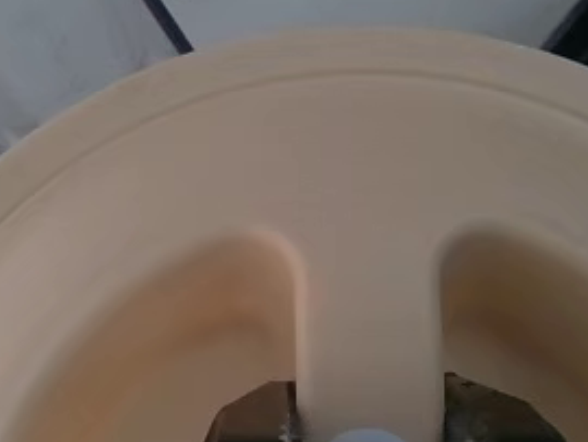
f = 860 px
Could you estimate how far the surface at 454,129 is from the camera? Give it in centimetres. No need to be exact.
11 centimetres
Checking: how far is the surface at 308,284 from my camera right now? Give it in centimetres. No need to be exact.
10 centimetres
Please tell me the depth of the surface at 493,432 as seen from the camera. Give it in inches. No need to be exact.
3 inches
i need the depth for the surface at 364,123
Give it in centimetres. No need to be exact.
11 centimetres
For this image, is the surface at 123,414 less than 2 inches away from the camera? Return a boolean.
false
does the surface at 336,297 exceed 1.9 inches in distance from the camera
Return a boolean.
true
